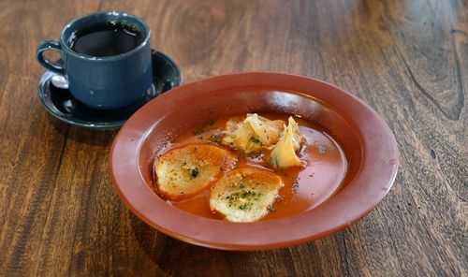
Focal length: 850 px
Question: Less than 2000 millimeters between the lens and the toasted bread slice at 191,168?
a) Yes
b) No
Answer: a) Yes

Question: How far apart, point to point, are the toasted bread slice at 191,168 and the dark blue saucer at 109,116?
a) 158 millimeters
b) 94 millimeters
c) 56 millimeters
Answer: a) 158 millimeters

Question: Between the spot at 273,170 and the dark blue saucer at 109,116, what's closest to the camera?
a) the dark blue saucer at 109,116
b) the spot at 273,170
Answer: b) the spot at 273,170

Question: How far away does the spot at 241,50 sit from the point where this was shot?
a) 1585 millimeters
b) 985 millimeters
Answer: b) 985 millimeters

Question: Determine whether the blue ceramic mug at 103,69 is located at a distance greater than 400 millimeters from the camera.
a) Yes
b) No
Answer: a) Yes

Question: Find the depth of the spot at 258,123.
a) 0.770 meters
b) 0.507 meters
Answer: a) 0.770 meters

